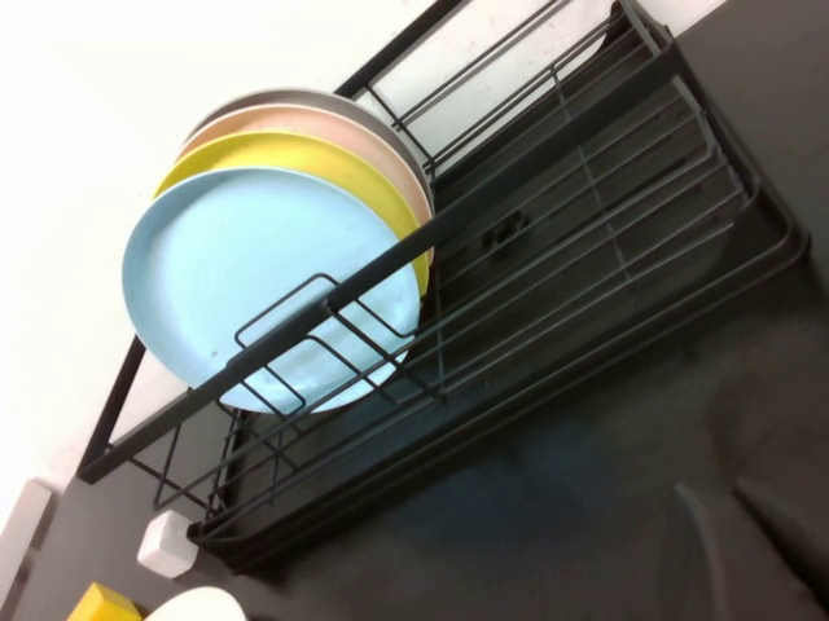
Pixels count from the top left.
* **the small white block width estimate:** 0.040 metres.
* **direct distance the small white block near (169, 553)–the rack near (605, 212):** 0.398 metres.
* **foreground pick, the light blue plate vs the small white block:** The light blue plate.
